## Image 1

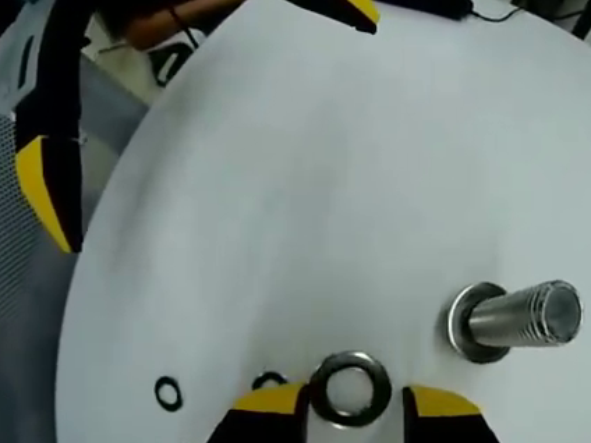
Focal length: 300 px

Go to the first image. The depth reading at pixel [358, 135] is 15.7 centimetres.
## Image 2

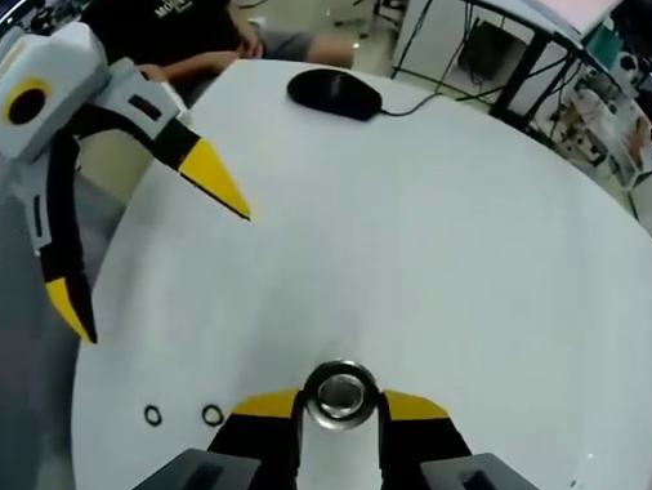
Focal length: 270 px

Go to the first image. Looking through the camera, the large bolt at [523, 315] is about 6.1 centimetres away.
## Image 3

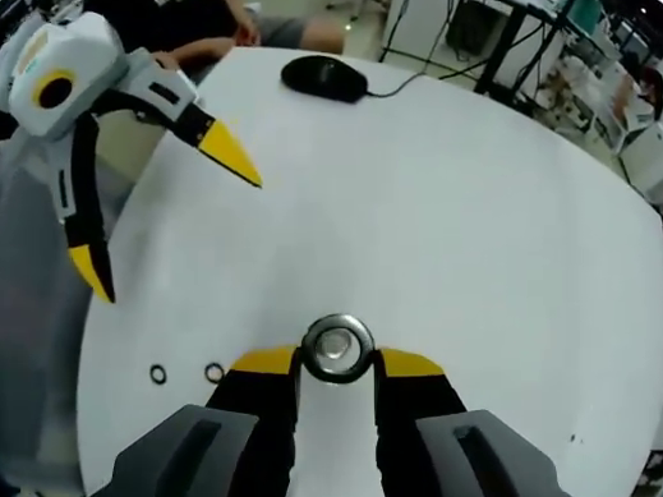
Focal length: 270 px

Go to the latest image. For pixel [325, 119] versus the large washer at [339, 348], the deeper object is pixel [325, 119].
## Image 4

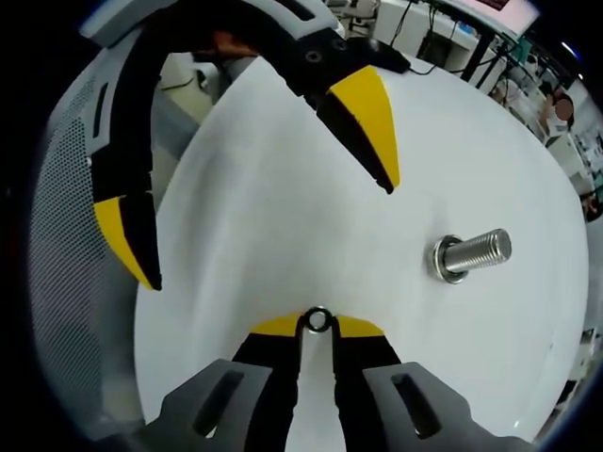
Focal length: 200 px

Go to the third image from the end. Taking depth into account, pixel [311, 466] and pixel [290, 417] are 13.2 centimetres apart.
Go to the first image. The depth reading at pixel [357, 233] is 13.6 centimetres.
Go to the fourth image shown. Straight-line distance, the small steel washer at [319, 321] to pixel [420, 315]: 7.4 centimetres.
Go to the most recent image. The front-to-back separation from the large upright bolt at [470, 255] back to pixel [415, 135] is 7.6 centimetres.
